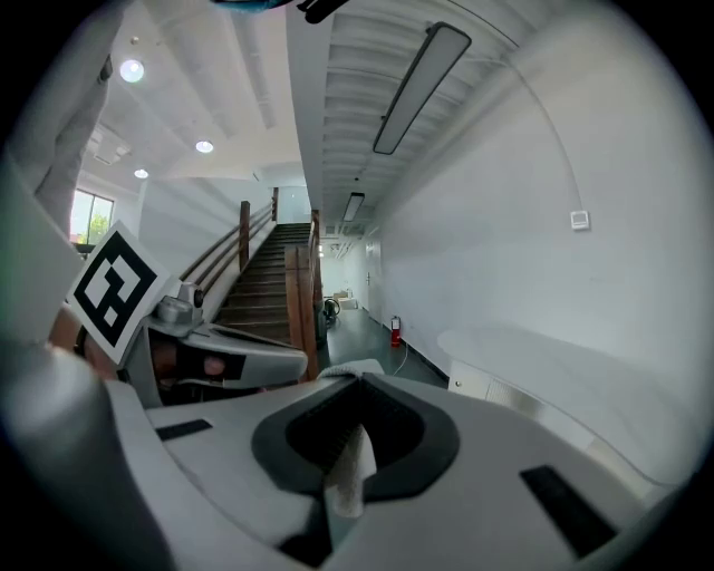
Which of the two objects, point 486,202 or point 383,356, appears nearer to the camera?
point 486,202

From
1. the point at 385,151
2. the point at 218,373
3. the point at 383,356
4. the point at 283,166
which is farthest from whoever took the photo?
the point at 283,166

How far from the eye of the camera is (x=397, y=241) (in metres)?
2.442

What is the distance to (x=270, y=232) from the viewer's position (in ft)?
12.748

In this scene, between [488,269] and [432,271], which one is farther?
[432,271]

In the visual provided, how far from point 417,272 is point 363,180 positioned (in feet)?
5.453

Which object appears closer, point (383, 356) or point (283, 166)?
point (383, 356)

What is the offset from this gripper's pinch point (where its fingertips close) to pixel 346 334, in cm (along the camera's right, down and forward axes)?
(-24.6, 79.4, 300.9)

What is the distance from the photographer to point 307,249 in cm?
104.7

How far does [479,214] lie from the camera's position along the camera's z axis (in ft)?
3.368

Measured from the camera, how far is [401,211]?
2.256 m

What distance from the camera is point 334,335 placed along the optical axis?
3089 millimetres

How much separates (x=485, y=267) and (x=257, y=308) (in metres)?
2.532

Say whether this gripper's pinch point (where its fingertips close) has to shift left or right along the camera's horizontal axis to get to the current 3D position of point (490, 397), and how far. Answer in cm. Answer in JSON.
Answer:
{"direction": "right", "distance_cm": 56.5}

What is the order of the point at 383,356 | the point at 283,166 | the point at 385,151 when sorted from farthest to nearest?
the point at 283,166, the point at 383,356, the point at 385,151

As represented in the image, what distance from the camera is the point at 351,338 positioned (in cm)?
286.3

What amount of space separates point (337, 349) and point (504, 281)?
2.234 metres

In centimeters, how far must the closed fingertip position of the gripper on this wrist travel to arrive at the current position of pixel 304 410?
5.0

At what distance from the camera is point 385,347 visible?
241.0 centimetres

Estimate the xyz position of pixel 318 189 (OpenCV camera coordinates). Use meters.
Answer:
(-0.617, -1.501, 2.262)

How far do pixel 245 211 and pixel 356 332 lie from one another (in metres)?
3.173

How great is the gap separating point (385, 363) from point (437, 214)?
178.4 cm

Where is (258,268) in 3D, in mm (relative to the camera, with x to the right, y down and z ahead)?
(-1859, -388, 2801)

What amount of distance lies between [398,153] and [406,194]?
0.541m

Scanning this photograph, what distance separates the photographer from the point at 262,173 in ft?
9.833

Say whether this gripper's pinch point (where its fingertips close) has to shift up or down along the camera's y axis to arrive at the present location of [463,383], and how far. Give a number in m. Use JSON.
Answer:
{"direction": "down", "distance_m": 0.377}

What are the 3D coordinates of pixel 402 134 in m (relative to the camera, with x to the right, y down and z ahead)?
(0.341, -1.251, 1.053)
